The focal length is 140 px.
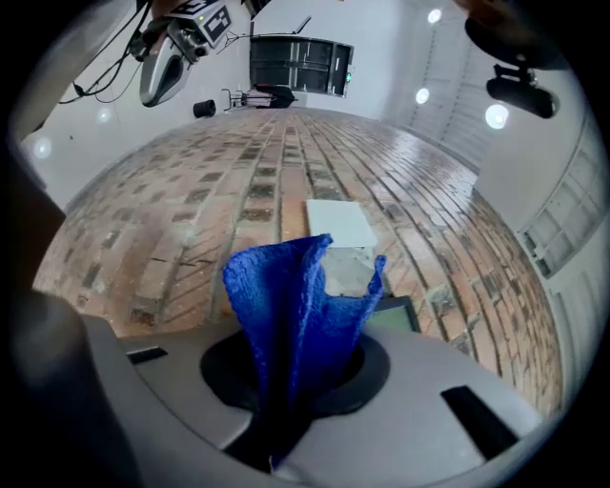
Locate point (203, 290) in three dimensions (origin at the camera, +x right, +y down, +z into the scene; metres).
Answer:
(-0.106, 0.052, 0.128)

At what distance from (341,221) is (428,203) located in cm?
28.4

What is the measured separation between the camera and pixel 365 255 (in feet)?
0.58

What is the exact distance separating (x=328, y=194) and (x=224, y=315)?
239 millimetres

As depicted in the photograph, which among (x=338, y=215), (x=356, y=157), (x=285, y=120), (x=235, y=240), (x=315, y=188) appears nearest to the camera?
(x=235, y=240)

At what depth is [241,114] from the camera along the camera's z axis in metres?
1.20

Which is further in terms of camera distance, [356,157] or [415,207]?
[356,157]

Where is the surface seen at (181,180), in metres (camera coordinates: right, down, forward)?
(-0.291, -0.141, 0.264)

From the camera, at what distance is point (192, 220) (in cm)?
18.7

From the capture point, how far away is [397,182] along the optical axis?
1.112 feet

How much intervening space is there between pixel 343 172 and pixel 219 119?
149.1 centimetres

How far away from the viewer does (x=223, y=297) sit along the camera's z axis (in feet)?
0.41

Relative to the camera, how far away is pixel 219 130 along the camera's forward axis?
2.090 ft

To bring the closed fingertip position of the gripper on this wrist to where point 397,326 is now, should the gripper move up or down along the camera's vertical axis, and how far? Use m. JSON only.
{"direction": "down", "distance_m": 0.029}

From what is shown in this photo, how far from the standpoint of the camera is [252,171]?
29.7 cm

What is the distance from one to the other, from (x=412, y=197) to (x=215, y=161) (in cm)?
52.1

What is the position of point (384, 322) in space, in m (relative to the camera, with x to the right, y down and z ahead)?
(0.075, 0.077, 0.114)

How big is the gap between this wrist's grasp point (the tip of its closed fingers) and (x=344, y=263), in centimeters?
8.4

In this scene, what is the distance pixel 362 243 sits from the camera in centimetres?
17.7

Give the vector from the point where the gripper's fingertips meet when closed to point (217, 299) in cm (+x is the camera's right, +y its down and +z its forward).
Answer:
(-7.9, 0.6, 1.8)

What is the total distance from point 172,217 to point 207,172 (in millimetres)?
158

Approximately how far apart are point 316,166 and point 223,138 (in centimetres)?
48.2

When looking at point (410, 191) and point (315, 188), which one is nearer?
point (315, 188)

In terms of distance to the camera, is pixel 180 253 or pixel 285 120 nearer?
pixel 180 253

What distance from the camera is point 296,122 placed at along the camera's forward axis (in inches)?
32.63

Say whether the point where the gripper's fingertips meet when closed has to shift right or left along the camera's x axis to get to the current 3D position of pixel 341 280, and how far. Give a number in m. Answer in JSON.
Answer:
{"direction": "right", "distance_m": 0.047}

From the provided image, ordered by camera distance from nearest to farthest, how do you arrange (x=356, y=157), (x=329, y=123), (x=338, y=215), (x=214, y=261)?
(x=214, y=261) < (x=338, y=215) < (x=356, y=157) < (x=329, y=123)
